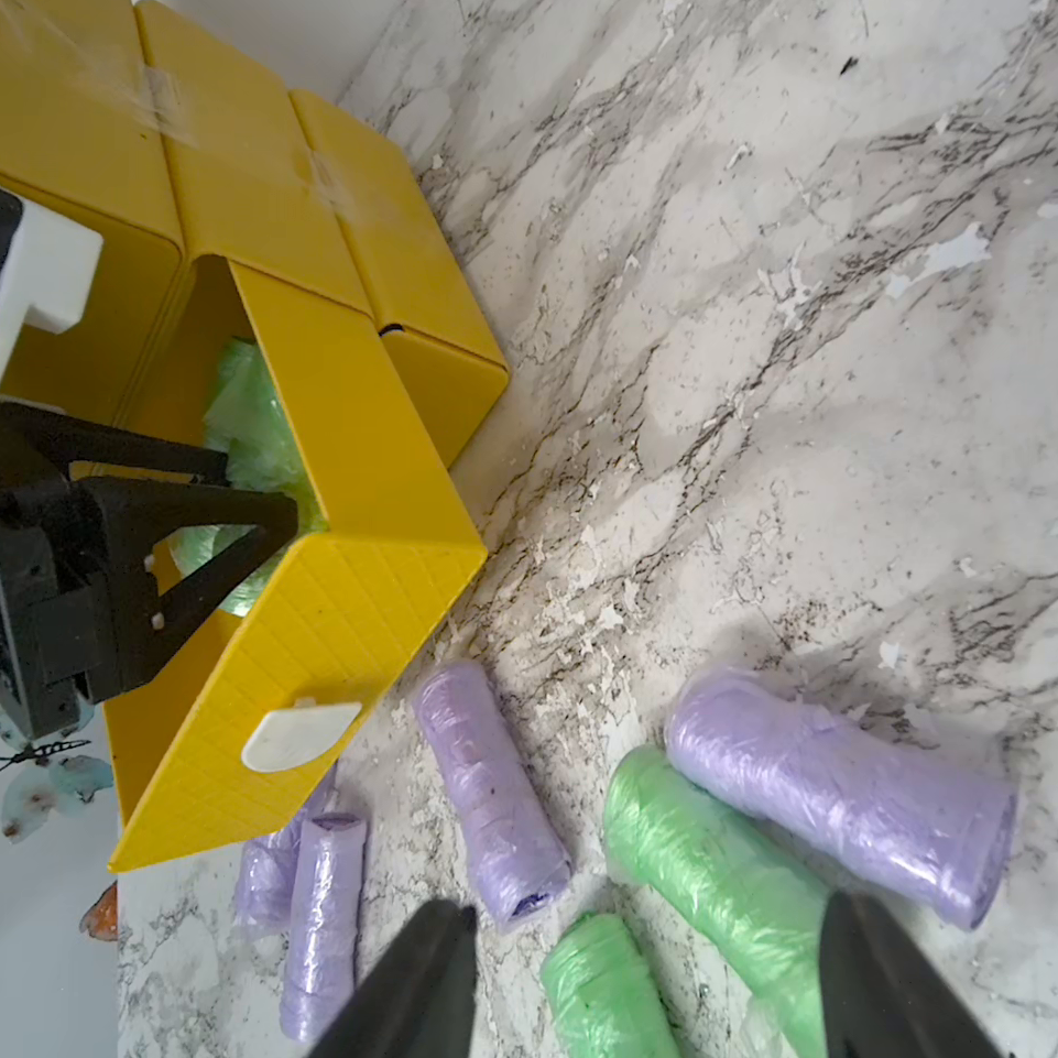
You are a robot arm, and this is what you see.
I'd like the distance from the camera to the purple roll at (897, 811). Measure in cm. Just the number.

19.7

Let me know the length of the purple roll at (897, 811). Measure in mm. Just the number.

103

